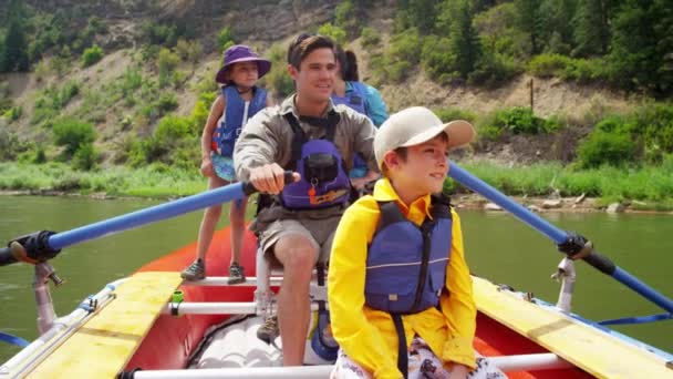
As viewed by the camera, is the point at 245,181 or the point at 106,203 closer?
the point at 245,181

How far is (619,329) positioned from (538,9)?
22069 millimetres

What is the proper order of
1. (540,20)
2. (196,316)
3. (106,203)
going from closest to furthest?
(196,316) → (106,203) → (540,20)

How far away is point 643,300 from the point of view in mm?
5277

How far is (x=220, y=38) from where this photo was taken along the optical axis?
36531 millimetres

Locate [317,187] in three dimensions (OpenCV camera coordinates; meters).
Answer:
(-0.06, -0.01, 2.11)

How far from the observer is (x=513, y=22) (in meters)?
26.0

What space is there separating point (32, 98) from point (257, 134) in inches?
1651

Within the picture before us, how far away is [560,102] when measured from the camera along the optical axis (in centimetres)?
2052

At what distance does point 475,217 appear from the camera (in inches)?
455

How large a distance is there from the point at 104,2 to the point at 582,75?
36442 mm

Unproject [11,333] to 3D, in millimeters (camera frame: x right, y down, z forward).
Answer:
(-2311, 1020, 4578)

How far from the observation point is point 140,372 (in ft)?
5.46

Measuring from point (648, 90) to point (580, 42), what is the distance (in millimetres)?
3641

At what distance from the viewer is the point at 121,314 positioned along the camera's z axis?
85.4 inches

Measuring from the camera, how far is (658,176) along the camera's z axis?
12727mm

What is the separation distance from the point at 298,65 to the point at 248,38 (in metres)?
36.0

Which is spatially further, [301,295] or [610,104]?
[610,104]

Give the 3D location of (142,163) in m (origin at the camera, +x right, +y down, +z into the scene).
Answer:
(-7.80, -1.04, 25.83)

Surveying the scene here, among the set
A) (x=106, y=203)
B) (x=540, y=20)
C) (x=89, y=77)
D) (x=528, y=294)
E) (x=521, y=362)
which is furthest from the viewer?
(x=89, y=77)

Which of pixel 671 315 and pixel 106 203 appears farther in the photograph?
pixel 106 203

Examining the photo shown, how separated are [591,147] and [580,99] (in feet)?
18.8

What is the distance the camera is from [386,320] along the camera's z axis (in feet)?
4.96
